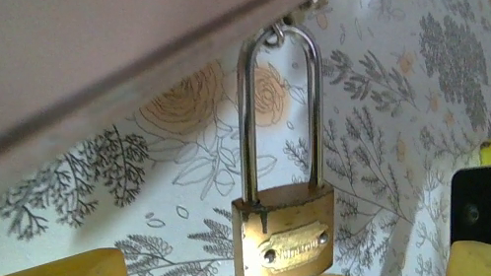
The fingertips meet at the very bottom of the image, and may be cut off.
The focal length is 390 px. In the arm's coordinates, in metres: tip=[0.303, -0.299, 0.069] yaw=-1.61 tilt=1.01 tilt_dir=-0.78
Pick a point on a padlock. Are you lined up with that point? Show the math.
Padlock: at (281, 224)
Going straight down, the gripper lands at: (250, 260)
Gap right in the image ≈ 0.008 m
Gap up in the image ≈ 0.009 m
Image right, in the arm's axes = (cos(yaw), sin(yaw)) = (cos(-1.61), sin(-1.61)) = (-0.039, -0.999)
Image up, in the arm's axes = (-sin(yaw), cos(yaw)) = (0.999, -0.039)
Move = gap right × image right + gap up × image up = 0.008 × (-0.039, -0.999) + 0.009 × (0.999, -0.039) = (0.009, -0.008) m
Target = tip + move = (0.303, -0.299) + (0.009, -0.008) = (0.312, -0.307) m
Distance to move = √(0.009² + (-0.008)²) = 0.012 m
Lined up (within 0.02 m)? 0.012 < 0.02, so yes
